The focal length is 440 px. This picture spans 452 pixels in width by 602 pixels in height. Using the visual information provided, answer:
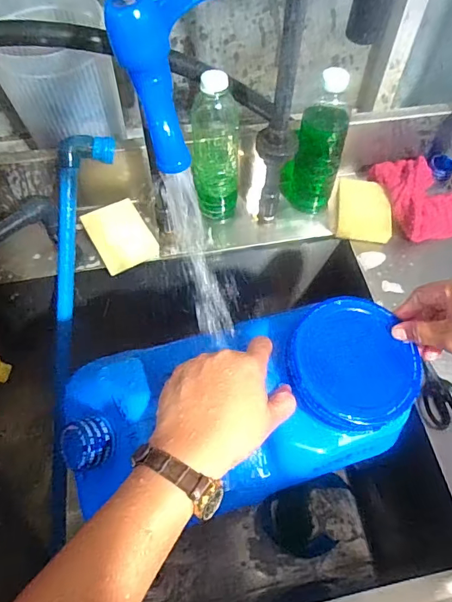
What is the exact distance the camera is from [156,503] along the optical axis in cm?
27.8

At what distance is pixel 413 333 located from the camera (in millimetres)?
389

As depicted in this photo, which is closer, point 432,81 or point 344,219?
point 344,219

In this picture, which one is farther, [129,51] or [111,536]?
[111,536]

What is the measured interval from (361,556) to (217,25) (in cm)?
85.6

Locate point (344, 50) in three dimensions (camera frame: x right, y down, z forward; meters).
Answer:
(0.184, -0.389, 0.661)

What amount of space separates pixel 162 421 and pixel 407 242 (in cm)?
48.3

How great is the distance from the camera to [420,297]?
15.38 inches

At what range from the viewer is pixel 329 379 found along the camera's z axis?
0.38 meters

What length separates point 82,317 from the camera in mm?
684

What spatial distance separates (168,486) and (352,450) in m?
0.20

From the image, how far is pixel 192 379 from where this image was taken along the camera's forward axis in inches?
13.25

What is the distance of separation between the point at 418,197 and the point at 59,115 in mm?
497

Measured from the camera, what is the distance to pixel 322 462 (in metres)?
0.41

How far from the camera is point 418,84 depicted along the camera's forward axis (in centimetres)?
69.6

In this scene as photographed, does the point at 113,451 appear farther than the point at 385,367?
No

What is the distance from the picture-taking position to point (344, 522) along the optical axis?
764 millimetres

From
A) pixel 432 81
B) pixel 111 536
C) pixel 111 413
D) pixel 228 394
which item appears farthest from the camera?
pixel 432 81

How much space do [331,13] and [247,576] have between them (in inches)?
34.43

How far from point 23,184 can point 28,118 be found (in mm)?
88

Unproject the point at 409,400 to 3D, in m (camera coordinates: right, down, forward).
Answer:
(0.161, 0.087, 0.383)

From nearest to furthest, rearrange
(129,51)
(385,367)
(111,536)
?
1. (129,51)
2. (111,536)
3. (385,367)

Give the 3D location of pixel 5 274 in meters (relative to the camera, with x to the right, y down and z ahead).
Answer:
(-0.308, -0.038, 0.621)
